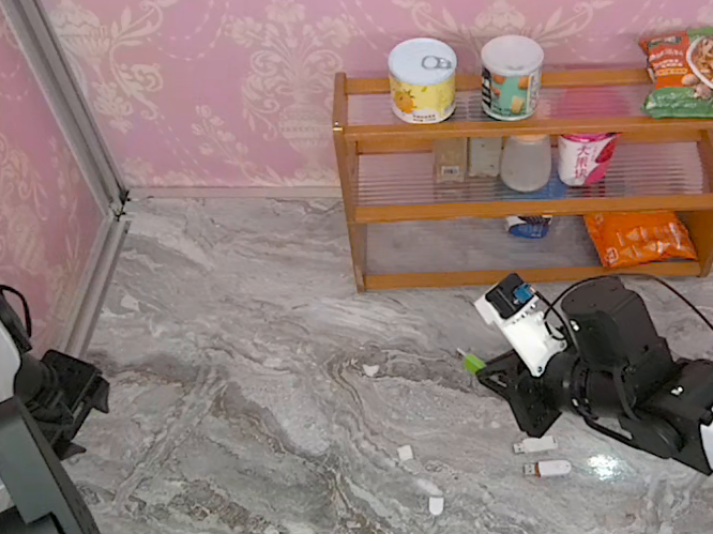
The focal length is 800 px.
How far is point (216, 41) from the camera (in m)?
1.06
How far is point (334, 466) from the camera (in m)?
0.95
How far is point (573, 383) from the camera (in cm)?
71.5
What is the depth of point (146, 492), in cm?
92.8
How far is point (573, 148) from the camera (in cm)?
96.9
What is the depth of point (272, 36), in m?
1.05
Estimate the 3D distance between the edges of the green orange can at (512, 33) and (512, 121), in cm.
9.6
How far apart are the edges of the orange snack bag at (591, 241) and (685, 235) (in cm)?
13.1
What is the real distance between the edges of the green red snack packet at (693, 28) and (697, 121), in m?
0.12
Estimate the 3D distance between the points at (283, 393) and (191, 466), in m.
0.14
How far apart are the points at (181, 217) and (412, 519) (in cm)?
59.2
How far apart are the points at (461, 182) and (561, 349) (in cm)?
33.5
